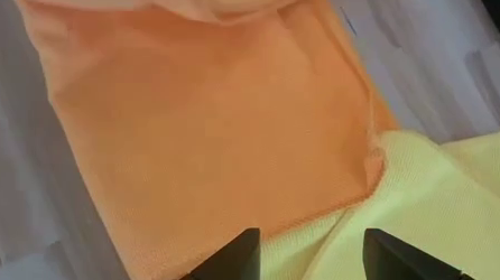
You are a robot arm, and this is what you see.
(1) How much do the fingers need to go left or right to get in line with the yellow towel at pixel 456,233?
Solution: 4 inches right
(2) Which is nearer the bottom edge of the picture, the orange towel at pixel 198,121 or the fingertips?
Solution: the fingertips
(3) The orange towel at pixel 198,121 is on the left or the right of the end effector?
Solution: left
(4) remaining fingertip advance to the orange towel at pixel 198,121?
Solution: about 5 inches
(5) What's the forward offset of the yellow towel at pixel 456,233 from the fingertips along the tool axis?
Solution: about 5 inches
